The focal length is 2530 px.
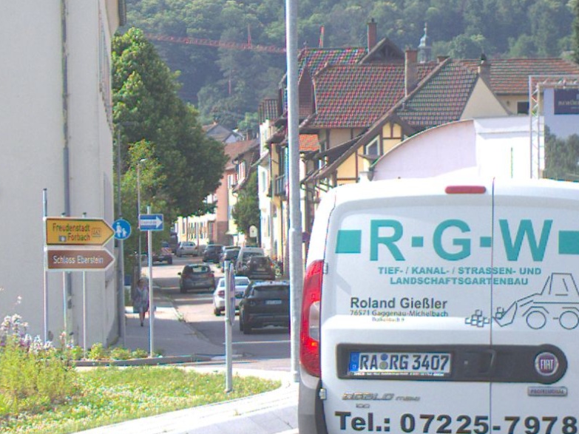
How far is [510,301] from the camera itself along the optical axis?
12297 millimetres

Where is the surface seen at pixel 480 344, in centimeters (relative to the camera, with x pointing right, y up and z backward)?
(92, -61, -1230)

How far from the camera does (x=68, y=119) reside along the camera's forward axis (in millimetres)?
50174

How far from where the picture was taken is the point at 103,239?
44019mm

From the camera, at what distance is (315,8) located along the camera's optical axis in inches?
1003

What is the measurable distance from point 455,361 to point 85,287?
38.3m

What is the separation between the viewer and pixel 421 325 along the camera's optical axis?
1235 centimetres

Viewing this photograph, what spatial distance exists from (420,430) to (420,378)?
0.86 ft

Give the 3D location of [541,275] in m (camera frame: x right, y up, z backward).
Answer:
(1.22, -0.28, -12.31)

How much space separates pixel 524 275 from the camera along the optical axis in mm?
12311

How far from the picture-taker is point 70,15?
165 feet

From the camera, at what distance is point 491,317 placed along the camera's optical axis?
1232cm

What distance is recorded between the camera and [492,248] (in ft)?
40.5

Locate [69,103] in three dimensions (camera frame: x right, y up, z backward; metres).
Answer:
(-4.36, 2.23, -50.18)
